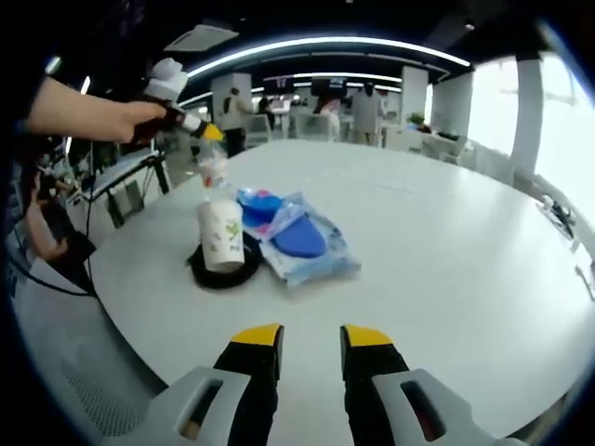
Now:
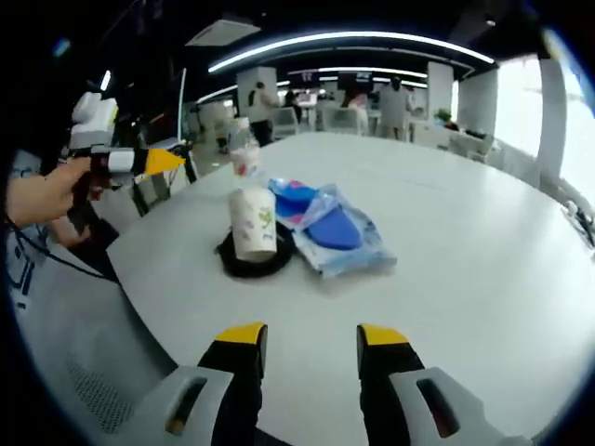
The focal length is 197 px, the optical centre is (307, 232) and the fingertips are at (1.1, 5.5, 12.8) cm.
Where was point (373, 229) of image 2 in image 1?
[338, 236]
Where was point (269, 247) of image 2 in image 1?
[236, 258]
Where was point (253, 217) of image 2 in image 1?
[220, 230]
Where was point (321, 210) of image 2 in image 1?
[286, 220]
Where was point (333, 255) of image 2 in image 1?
[298, 264]
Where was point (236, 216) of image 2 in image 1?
[204, 228]
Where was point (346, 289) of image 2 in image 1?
[310, 296]
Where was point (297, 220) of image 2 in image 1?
[263, 230]
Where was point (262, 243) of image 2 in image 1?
[229, 255]
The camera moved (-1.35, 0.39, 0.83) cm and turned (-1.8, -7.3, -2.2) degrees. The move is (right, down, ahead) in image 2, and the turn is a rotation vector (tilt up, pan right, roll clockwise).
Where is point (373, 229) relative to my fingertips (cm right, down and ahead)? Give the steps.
Same point in image 1: (338, 236)
Lens distortion: small
Corrected for the turn = (338, 236) rotated by (1.8, 7.3, 2.2) degrees = (364, 232)
Disparity in x = 364 − 373 = -9 px, too small to triangulate
Depth ≈ 29.6 cm
Right of the camera ≈ 10.3 cm
Down from the camera ≈ -0.4 cm
Offset = (right, down, depth) − fingertips = (10.3, -0.4, 29.6) − (1.1, 5.5, 12.8) = (9.2, -5.9, 16.8) cm
Would closing now pinch that exact spot? no
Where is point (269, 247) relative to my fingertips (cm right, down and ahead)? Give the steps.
Same point in image 1: (236, 258)
Lens distortion: small
Corrected for the turn = (236, 258) rotated by (1.8, 7.3, 2.2) degrees = (263, 249)
Disparity in x = 263 − 269 = -6 px, too small to triangulate
Depth ≈ 23.4 cm
Right of the camera = (x − centre x) × depth / focal length = (269 − 307) × 23.4 / 197 = -4.5 cm
Down from the camera = (y − centre y) × depth / focal length = (247 − 232) × 23.4 / 197 = 1.8 cm
Offset = (right, down, depth) − fingertips = (-4.5, 1.8, 23.4) − (1.1, 5.5, 12.8) = (-5.6, -3.7, 10.6) cm
Would closing now pinch that exact spot? no
